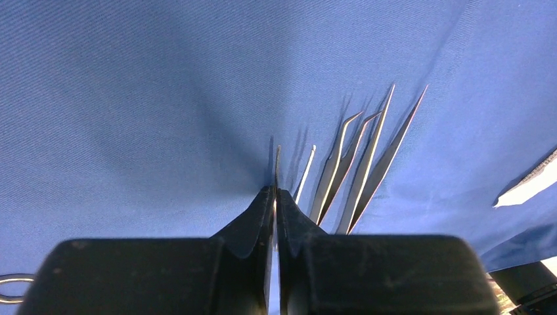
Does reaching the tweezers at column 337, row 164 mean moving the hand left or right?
right
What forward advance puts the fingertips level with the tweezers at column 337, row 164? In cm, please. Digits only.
1.1
